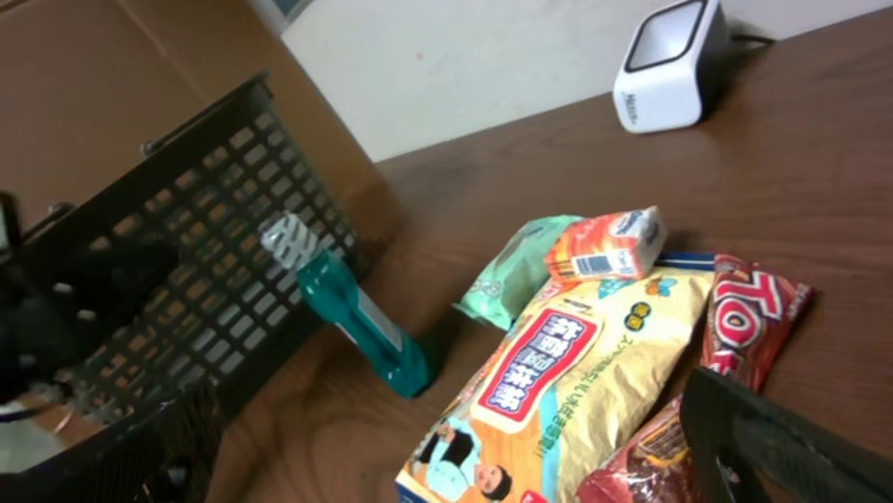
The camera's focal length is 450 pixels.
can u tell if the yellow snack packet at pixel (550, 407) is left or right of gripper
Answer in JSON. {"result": "right"}
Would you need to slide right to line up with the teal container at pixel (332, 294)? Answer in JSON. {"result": false}
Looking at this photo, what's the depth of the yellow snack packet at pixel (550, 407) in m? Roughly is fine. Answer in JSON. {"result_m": 0.24}
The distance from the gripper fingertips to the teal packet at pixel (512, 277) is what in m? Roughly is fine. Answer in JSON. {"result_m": 0.27}
